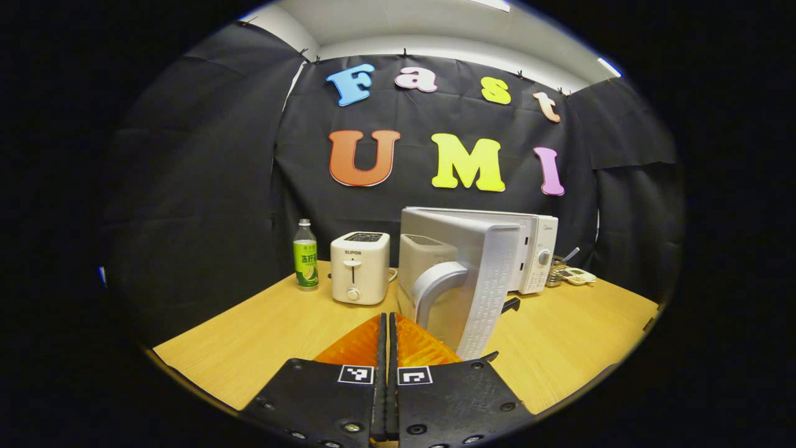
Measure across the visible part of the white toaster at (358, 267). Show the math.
Real size ≈ 12.0 cm
Edges: (331, 267), (388, 268)
Apparent size = sqrt((388 - 331)^2 + (268 - 267)^2) = 57 px
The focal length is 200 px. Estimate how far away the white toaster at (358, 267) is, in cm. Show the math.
Depth = focal length * real size / apparent size = 200 * 12.0 / 57 = 42.1 cm
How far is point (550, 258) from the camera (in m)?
0.39
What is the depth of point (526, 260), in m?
0.41
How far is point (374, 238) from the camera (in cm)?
48.1
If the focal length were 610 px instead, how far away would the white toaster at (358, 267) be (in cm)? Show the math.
Depth = focal length * real size / apparent size = 610 * 12.0 / 57 = 128.4 cm
